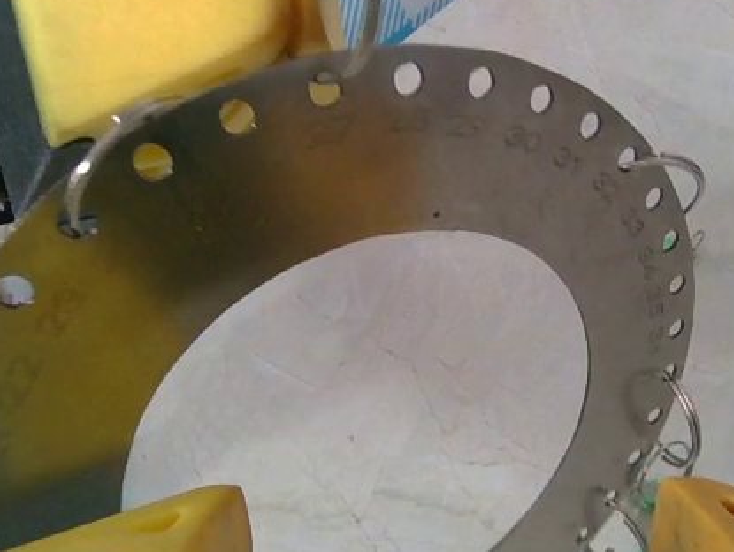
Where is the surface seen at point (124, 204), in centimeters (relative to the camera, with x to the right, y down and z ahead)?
(-3.1, -0.9, 9.2)

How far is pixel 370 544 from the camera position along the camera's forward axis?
37.3 cm

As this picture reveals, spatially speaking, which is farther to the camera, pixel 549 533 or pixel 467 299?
pixel 467 299

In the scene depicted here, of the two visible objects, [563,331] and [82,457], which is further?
[563,331]

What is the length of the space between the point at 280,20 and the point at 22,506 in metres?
0.076

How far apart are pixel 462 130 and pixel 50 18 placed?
0.056 m

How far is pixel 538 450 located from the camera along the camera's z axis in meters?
0.358

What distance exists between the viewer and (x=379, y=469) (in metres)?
0.402

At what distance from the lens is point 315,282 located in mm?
545

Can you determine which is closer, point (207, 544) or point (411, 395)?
point (207, 544)

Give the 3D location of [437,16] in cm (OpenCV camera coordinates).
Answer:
(7.8, -28.5, 75.3)

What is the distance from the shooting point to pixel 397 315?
0.477m

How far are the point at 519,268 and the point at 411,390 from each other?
0.349 feet

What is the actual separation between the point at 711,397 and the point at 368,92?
0.988 ft

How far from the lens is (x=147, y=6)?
8.9cm

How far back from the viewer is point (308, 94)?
91mm

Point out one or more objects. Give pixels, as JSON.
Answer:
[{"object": "keyring", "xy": [464, 151]}]

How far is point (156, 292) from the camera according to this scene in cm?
9.9
